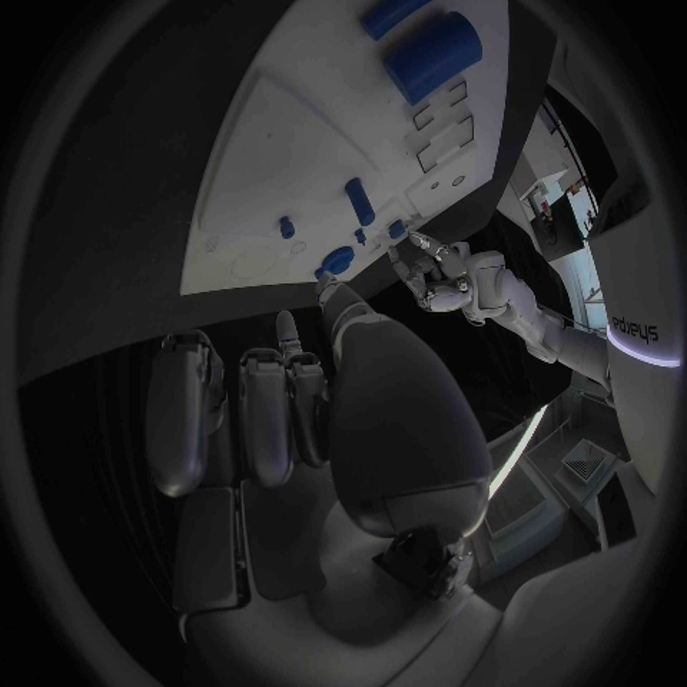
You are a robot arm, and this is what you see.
Input: What distance separates the surface at (494, 375) from the camera (inches)? Round it.
Output: 43 inches
Input: Give me the depth of the surface at (431, 195). Give it in inches. Round it.
Output: 10 inches
Input: Depth of the surface at (441, 168) from the viewer (inches)? Round it.
Output: 8 inches
Input: the depth at the surface at (185, 309) (inches)? Round it.
Output: 9 inches
Input: Compute the depth of the surface at (440, 161) in camera coordinates. Give it in inches. Round it.
Output: 7 inches
Input: Depth estimate for the surface at (369, 284), please. Give it in inches. Round it.
Output: 25 inches
Input: What distance separates the surface at (185, 309) from the surface at (431, 195) (inches)? Round it.
Output: 16 inches
Input: Could you tell me how far apart the surface at (441, 168) and the surface at (494, 375) really are (inches)? Round it.
Output: 55 inches
